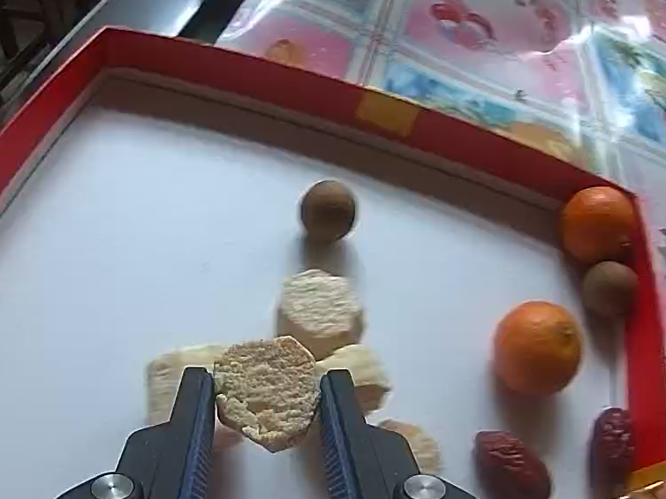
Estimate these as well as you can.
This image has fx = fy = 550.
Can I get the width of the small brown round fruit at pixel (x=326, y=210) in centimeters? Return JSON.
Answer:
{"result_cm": 2.0}
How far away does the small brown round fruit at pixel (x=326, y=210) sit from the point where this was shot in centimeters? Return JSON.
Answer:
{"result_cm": 18.7}
